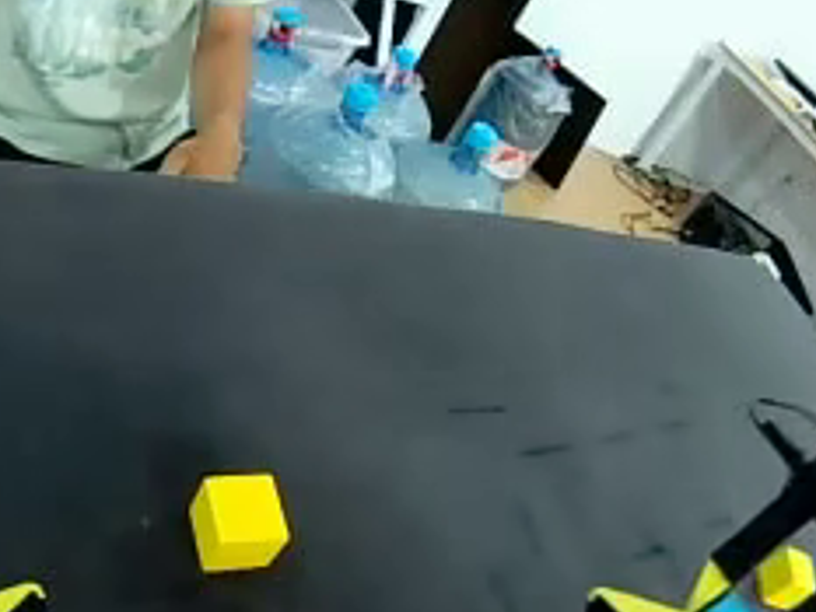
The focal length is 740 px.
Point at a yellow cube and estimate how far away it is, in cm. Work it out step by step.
Location: (236, 515)
Endpoints: (195, 526), (285, 518)
Size in pixels = √((285 - 195)² + (526 - 518)²) = 90 px
True size ≈ 3.7 cm
Depth = focal length · true size / size in pixels = 740 · 3.7 / 90 = 30.4 cm
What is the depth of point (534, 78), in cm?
205.3
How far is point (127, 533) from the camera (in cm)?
29.3
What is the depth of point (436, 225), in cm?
54.9
